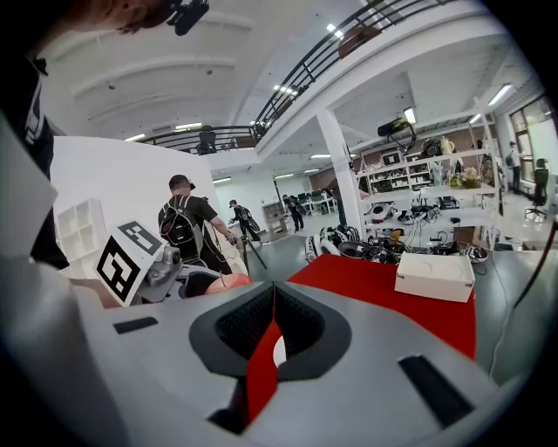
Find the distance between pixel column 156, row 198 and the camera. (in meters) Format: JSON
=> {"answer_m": 1.34}
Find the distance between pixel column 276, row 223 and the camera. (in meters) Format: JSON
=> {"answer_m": 5.33}
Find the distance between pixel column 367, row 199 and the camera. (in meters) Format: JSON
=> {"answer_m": 1.86}
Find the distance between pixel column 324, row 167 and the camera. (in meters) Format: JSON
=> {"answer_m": 5.44}
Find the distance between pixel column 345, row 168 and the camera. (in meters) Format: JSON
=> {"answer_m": 1.88}
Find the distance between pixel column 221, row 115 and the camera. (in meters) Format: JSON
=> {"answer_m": 5.00}
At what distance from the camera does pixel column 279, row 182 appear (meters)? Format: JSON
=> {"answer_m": 5.46}
